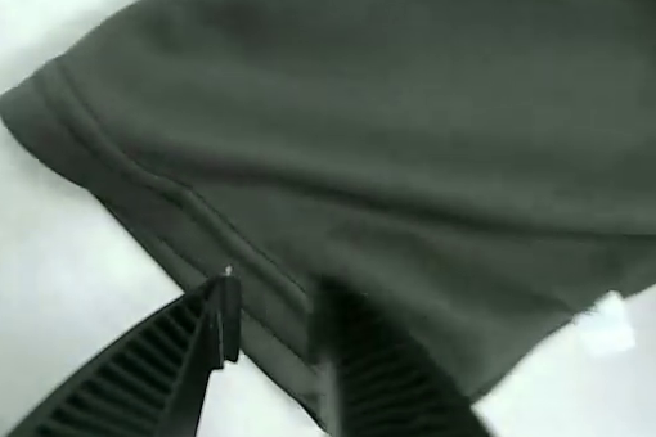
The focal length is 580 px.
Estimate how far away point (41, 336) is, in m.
0.191
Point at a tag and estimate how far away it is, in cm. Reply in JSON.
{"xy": [603, 325], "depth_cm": 20.5}
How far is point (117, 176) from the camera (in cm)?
16.0
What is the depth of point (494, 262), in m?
0.180
